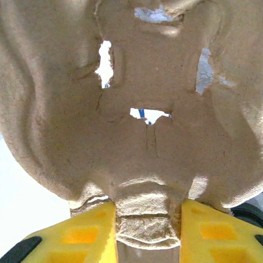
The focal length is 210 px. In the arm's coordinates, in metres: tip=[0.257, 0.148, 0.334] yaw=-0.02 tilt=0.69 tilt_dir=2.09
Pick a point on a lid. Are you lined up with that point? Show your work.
Lid: at (254, 215)
Where the gripper would land if it went straight down: (147, 212)
Gap right in the picture ≈ 0.054 m
Gap up in the picture ≈ -0.061 m
Picture right, in the arm's axes = (cos(yaw), sin(yaw)) = (cos(-0.02), sin(-0.02)) = (1.000, -0.020)
Picture up, in the arm's axes = (-sin(yaw), cos(yaw)) = (0.020, 1.000)
Move = gap right × picture right + gap up × picture up = 0.054 × (1.000, -0.020) + (-0.061) × (0.020, 1.000) = (0.053, -0.062) m
Goal = tip + move = (0.257, 0.148) + (0.053, -0.062) = (0.310, 0.086) m
Distance to move = √(0.053² + (-0.062)²) = 0.082 m
Lined up (within 0.02 m)? 0.082 ≥ 0.02, so no
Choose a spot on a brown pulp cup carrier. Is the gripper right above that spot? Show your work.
Brown pulp cup carrier: at (150, 82)
Where the gripper would land if it went straight down: (147, 212)
Gap right in the picture ≈ -0.001 m
Gap up in the picture ≈ 0.063 m
Picture right, in the arm's axes = (cos(yaw), sin(yaw)) = (cos(-0.02), sin(-0.02)) = (1.000, -0.020)
Picture up, in the arm's axes = (-sin(yaw), cos(yaw)) = (0.020, 1.000)
Move = gap right × picture right + gap up × picture up = -0.001 × (1.000, -0.020) + 0.063 × (0.020, 1.000) = (0.000, 0.063) m
Goal = tip + move = (0.257, 0.148) + (0.000, 0.063) = (0.257, 0.211) m
Distance to move = √(0.000² + 0.063²) = 0.063 m
Lined up (within 0.02 m)? 0.063 ≥ 0.02, so no
